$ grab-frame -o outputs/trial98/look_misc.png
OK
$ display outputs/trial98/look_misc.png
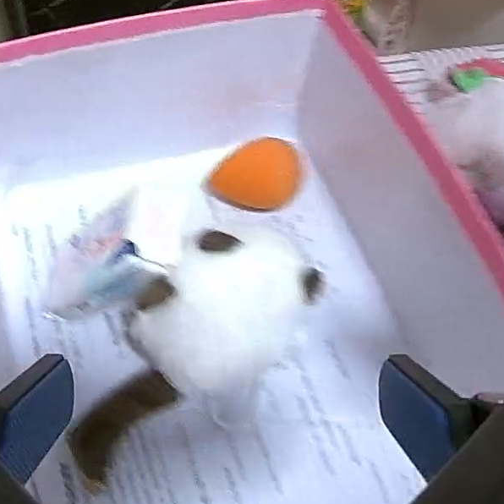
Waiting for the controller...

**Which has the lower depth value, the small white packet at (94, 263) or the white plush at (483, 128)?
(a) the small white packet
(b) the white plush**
a

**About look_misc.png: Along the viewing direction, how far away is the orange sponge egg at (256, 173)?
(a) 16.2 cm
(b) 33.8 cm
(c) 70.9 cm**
b

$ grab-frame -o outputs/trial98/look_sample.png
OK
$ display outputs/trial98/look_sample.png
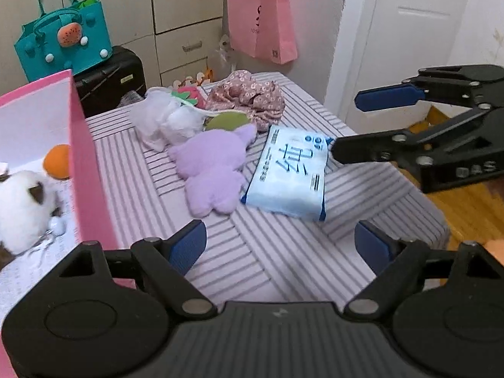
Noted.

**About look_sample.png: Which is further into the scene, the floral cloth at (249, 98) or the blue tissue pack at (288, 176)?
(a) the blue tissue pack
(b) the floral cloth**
b

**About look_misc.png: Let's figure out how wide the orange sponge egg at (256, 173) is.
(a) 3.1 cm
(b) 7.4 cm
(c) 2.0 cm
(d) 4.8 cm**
d

